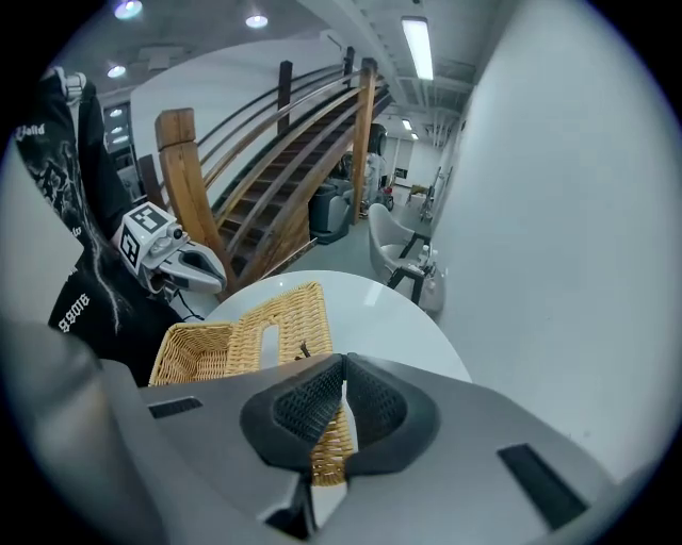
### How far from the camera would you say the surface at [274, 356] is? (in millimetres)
252 mm.

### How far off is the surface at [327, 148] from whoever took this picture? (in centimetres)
152.4 cm.

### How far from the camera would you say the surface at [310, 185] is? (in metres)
1.456 m.

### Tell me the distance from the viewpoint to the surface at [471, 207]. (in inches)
32.6 in.

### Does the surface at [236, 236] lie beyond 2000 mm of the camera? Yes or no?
No.

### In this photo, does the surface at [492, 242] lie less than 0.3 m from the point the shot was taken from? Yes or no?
No.

